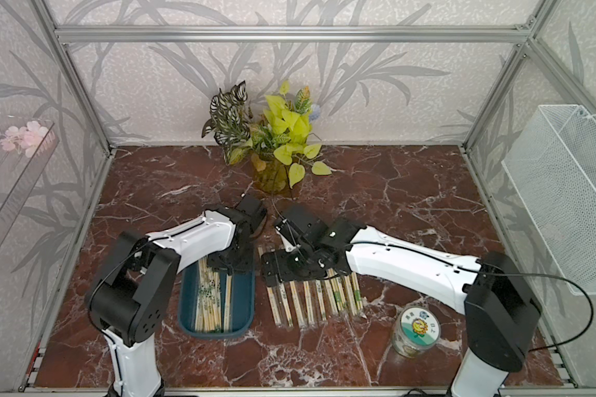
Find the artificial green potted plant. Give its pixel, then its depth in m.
(276, 142), 0.929 m
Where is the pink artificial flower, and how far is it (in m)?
(34, 140), 0.770 m
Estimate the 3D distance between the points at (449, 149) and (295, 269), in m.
0.768
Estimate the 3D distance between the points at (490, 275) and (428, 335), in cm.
32.3
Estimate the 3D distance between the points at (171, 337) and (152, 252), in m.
0.411
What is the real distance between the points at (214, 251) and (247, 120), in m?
0.480
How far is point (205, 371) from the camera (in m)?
0.806
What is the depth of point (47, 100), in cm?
96.6
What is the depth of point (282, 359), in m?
0.824
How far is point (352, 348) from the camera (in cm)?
83.6
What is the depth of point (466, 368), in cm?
58.2
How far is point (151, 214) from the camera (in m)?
1.063
